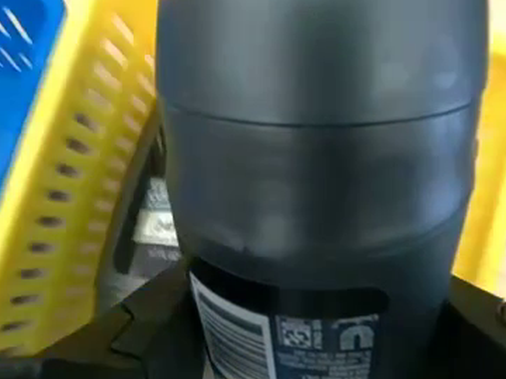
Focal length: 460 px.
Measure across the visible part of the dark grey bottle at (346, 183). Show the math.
Physical size ~ 4.2 cm
Edge pixels: (167, 183), (472, 183)
Size in the image = 472 - 167 = 305 px
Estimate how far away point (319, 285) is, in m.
0.06
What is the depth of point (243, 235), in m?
0.06
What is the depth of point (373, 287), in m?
0.06
